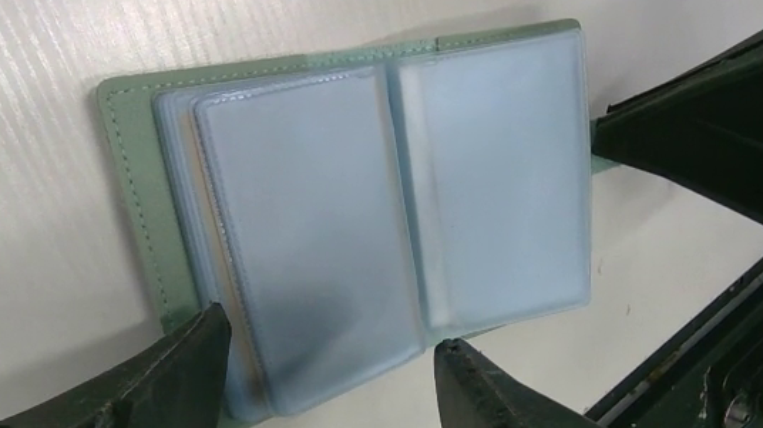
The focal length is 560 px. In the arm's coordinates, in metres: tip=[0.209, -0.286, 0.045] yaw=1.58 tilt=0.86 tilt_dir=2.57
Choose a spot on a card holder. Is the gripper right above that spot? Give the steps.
Card holder: at (382, 209)
Going straight down, the gripper lands at: (297, 333)
Offset right in the image ≈ 0.028 m
Offset up in the image ≈ 0.036 m
Image right, in the arm's axes = (cos(yaw), sin(yaw)) = (cos(1.58), sin(1.58)) = (-0.009, 1.000)
Image up, in the arm's axes = (-sin(yaw), cos(yaw)) = (-1.000, -0.009)
Move = offset right × image right + offset up × image up = 0.028 × (-0.009, 1.000) + 0.036 × (-1.000, -0.009) = (-0.036, 0.028) m
Goal = tip + move = (0.209, -0.286) + (-0.036, 0.028) = (0.173, -0.258) m
Length of the move = √((-0.036)² + 0.028²) = 0.046 m
Lined up (within 0.02 m)? 0.046 ≥ 0.02, so no
